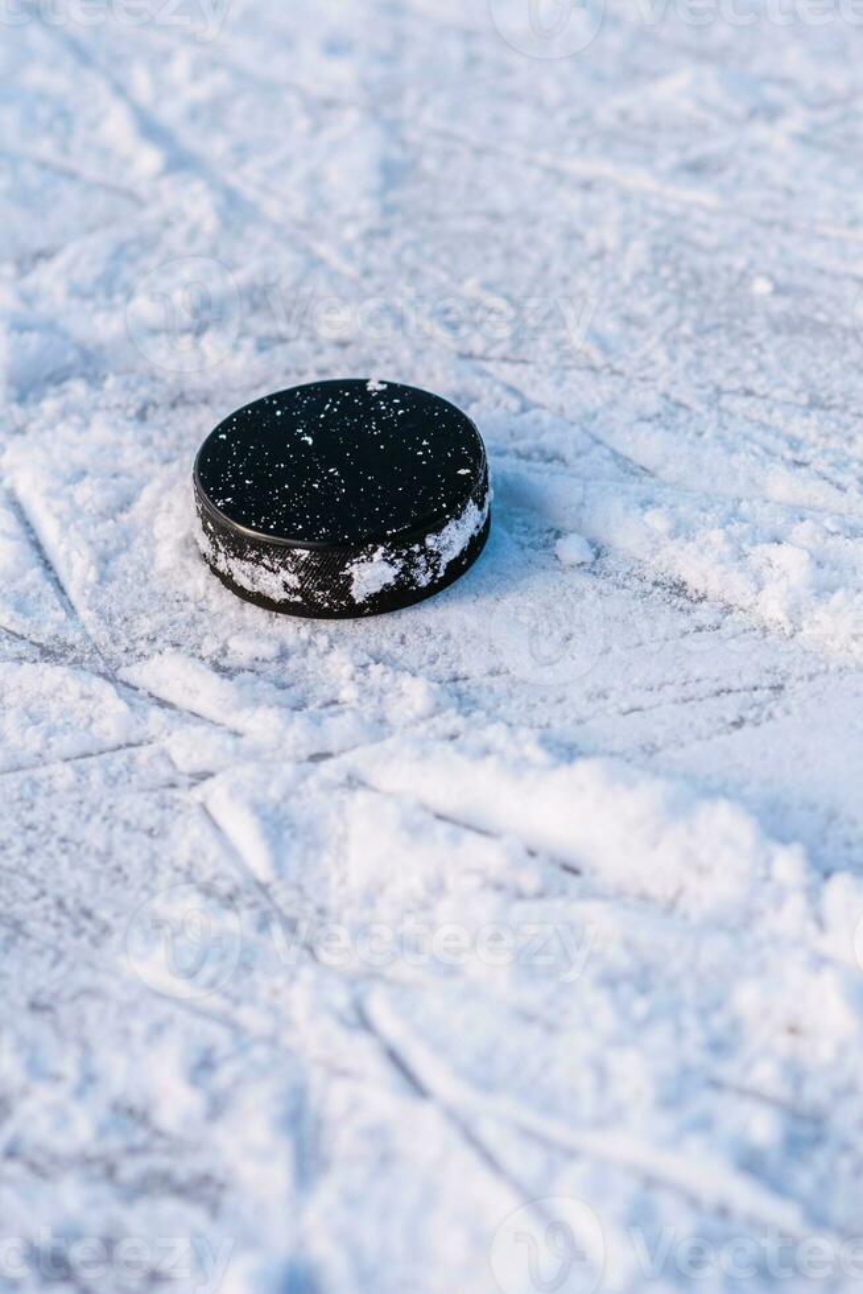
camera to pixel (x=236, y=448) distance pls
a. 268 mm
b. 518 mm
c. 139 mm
b.
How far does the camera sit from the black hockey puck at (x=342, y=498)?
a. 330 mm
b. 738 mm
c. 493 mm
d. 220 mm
c.
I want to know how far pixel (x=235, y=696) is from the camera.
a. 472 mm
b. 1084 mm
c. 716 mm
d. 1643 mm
a.
